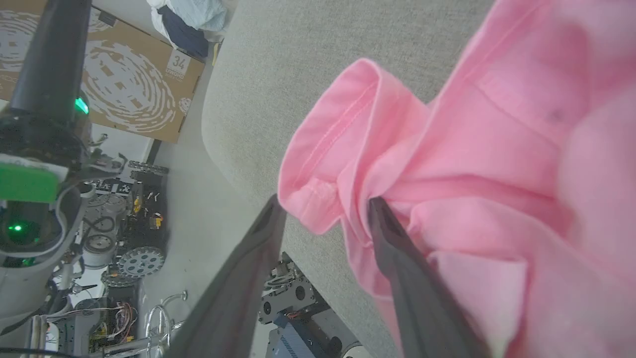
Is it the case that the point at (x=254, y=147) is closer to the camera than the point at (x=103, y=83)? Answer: yes
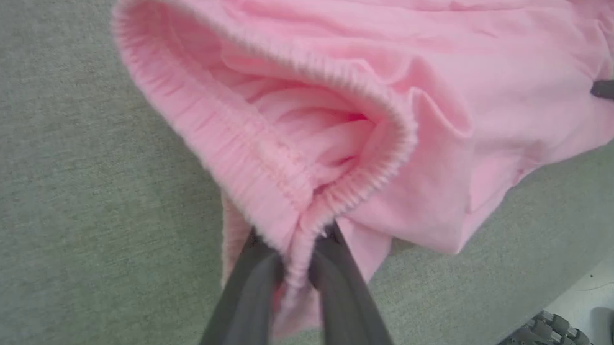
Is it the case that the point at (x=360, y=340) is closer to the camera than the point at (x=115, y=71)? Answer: yes
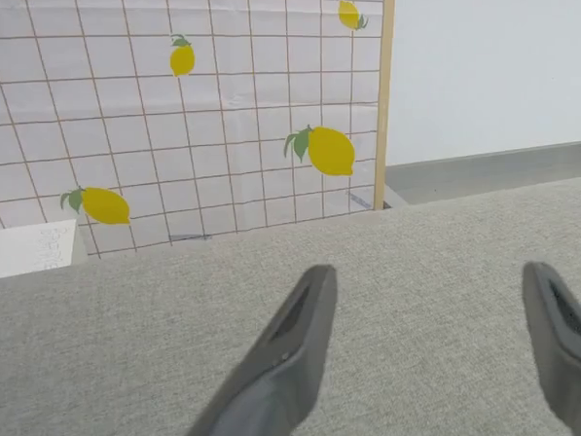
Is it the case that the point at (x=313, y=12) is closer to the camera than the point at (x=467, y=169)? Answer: yes
